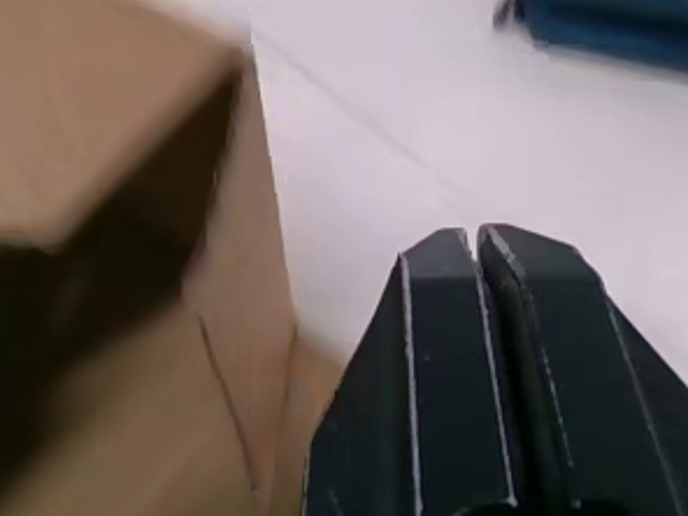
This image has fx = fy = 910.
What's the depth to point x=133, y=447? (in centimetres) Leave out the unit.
22.6
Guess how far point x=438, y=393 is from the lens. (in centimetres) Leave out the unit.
6.8
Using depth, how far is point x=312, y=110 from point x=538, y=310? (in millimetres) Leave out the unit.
300
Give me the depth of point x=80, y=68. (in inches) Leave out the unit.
6.0
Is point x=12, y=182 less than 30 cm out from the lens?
Yep.
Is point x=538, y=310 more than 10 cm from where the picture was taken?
Nope.
